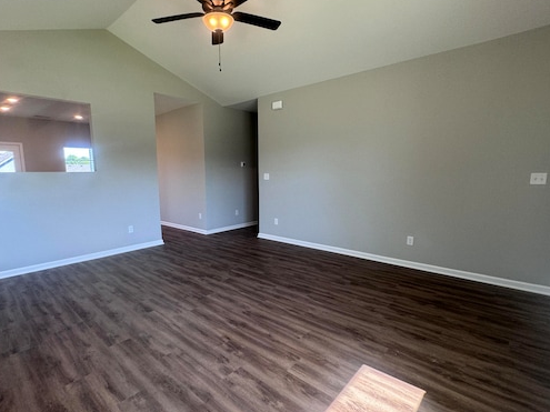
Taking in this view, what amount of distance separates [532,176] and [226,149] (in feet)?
15.5

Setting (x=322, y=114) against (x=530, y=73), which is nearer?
(x=530, y=73)

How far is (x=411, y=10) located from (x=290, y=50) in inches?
57.3

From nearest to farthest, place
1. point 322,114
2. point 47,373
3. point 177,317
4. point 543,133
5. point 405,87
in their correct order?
point 47,373
point 177,317
point 543,133
point 405,87
point 322,114

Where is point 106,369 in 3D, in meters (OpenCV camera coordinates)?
(-1.15, 1.10, 1.78)

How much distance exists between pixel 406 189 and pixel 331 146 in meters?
1.26

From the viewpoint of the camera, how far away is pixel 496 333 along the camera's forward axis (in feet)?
7.78

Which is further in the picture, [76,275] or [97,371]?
[76,275]

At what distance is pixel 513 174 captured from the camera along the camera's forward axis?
3209 millimetres

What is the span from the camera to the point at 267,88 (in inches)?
193

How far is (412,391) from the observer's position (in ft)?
5.65

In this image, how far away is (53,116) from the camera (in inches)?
231

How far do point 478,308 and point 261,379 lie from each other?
2.23 m

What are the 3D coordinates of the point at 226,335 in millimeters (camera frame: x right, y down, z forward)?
(-408, 1054, 2225)

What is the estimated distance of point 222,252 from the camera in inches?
178

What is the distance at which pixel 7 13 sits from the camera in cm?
282

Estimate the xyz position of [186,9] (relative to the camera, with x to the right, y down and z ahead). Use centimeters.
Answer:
(-108, -234, 336)

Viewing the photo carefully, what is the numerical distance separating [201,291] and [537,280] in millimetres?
3510

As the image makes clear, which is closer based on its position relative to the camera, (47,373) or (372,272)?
(47,373)

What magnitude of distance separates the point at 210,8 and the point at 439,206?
10.7ft

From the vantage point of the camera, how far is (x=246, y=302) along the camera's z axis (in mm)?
2825

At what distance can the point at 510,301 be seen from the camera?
295 centimetres

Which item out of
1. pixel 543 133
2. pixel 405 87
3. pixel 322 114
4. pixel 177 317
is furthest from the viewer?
pixel 322 114
